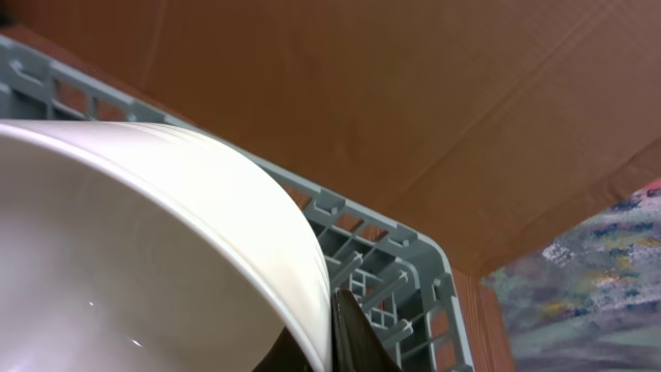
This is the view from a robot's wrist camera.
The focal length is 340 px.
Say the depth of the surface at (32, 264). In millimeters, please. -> That's 95 mm.
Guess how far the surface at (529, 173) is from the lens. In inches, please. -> 16.6 in from the camera.
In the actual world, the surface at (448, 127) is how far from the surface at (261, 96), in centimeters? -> The distance is about 23.6 cm.
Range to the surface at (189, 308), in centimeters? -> I'd estimate 11.2 cm.
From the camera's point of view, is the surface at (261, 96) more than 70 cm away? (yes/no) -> No.
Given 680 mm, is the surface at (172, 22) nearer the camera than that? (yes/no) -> Yes.
